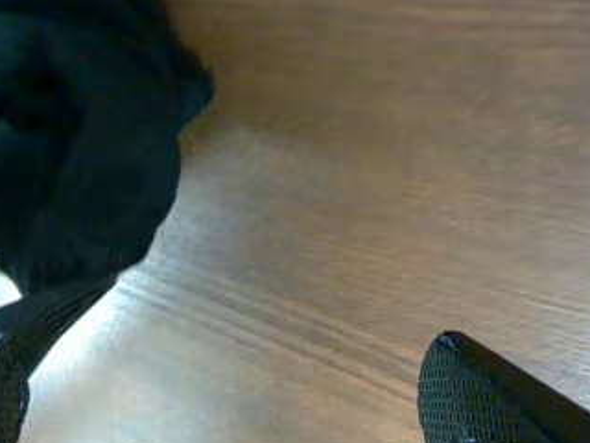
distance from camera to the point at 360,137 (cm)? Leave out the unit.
27.9
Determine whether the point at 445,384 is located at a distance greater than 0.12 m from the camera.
No.
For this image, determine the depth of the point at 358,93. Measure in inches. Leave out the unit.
10.8
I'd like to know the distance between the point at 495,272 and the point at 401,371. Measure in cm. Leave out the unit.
7.1
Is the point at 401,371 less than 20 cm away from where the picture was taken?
No.
